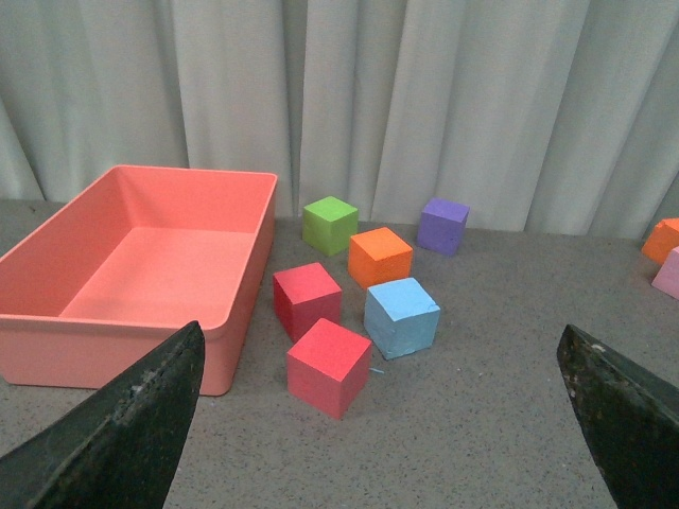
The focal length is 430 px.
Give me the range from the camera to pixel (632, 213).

71.9 cm

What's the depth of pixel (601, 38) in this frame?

58.0 cm

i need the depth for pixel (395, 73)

60.1 cm

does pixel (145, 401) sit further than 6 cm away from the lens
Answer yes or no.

yes

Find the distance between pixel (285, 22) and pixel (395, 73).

16.8 cm

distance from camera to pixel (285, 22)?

58.7 cm

